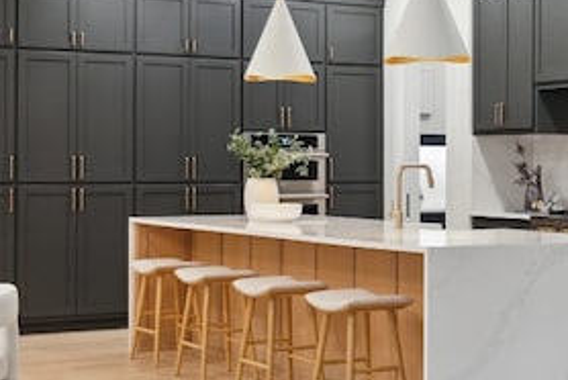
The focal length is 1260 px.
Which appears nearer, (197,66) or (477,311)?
(477,311)

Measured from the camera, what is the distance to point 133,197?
9.16m

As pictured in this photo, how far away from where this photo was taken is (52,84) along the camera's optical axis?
891 centimetres

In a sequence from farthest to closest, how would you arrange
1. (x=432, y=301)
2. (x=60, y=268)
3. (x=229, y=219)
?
(x=60, y=268) → (x=229, y=219) → (x=432, y=301)

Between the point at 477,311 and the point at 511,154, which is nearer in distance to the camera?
the point at 477,311

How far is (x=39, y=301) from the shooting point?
28.9 feet

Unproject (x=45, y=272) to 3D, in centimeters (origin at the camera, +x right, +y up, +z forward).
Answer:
(-161, -56, 885)

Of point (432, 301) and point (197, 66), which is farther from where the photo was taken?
point (197, 66)

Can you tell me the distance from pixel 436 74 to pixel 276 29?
130 inches

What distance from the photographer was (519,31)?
8.35 m

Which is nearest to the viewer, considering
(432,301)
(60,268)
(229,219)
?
(432,301)

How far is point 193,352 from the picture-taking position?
25.6 ft

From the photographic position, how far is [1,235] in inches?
344

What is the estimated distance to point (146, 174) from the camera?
9.19 metres

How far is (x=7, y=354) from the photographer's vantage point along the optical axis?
505cm

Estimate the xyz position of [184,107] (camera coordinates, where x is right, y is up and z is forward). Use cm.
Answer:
(-72, 61, 933)

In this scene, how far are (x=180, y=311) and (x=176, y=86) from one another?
2015mm

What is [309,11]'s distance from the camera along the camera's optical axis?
9.74 m

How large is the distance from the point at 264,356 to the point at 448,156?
2.78 meters

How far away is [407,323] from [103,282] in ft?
12.0

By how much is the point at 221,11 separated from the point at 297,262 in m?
3.10

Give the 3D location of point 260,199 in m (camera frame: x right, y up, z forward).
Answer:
(-0.13, -0.05, 7.15)

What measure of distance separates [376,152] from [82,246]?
8.11 feet
